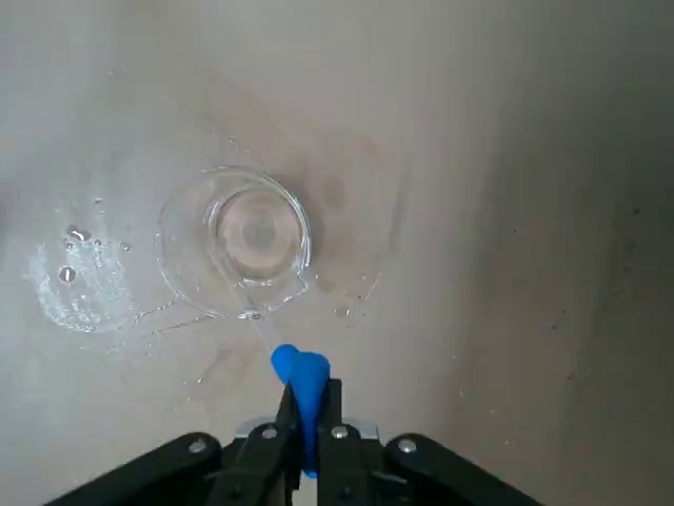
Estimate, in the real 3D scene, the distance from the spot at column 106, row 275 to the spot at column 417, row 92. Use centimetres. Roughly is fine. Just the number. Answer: 32
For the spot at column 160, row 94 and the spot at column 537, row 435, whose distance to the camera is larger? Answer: spot at column 537, row 435
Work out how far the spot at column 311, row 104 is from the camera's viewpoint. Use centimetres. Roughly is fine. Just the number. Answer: 35
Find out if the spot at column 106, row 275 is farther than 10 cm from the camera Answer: yep
